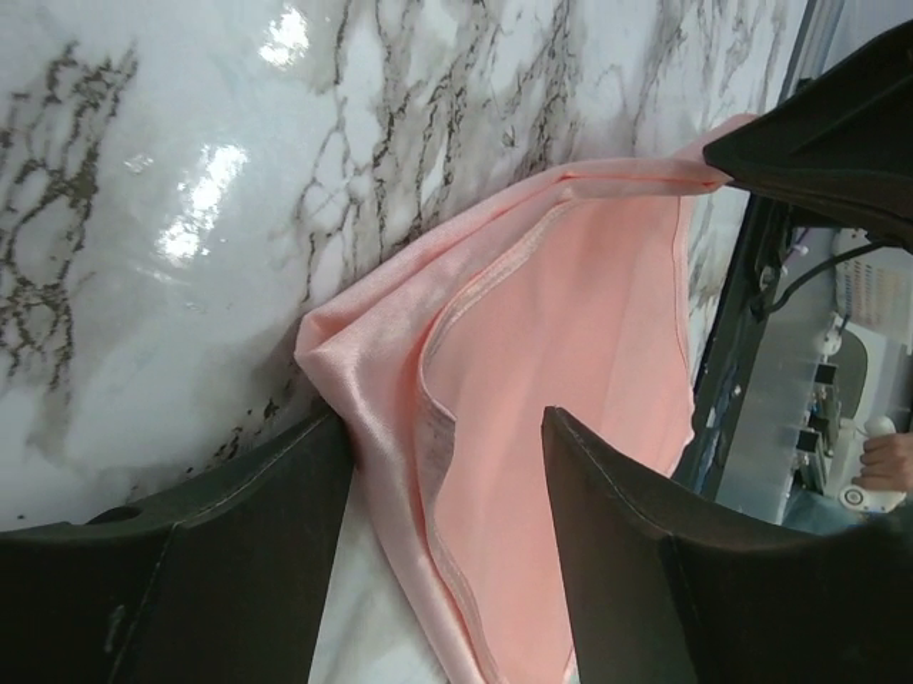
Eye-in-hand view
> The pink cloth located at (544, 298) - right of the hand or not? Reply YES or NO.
YES
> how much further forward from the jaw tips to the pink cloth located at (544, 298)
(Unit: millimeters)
71 mm
